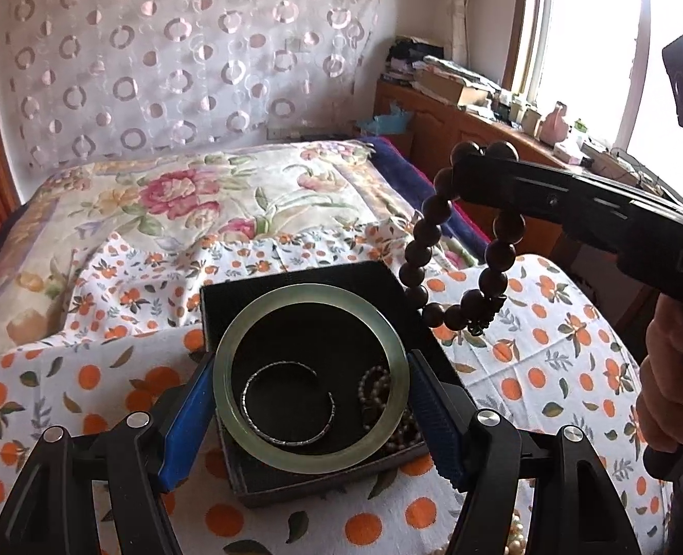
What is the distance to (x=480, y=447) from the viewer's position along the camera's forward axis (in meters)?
0.067

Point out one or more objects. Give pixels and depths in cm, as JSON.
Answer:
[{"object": "black box", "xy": [263, 483], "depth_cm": 14.4}]

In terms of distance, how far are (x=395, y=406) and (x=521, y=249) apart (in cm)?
144.4

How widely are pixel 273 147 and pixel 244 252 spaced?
655 millimetres

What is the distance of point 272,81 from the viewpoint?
1603 millimetres

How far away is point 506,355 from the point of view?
246 mm

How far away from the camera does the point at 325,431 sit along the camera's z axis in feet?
0.564

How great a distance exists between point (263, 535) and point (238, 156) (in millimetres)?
1173

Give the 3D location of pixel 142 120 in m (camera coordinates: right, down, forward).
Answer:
(-1.128, -0.916, 1.392)

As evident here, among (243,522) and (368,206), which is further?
(368,206)

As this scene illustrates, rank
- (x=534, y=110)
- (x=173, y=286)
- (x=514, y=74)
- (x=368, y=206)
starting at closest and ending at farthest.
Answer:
(x=173, y=286) < (x=368, y=206) < (x=534, y=110) < (x=514, y=74)

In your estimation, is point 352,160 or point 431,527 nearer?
point 431,527

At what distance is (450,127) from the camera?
4.847 ft

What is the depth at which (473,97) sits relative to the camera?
138.8 cm

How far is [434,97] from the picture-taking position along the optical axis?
1.526 metres

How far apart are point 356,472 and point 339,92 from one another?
2100mm

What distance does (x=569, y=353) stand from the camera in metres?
0.255

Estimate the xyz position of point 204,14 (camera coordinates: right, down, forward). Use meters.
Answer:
(-0.699, -1.433, 1.149)
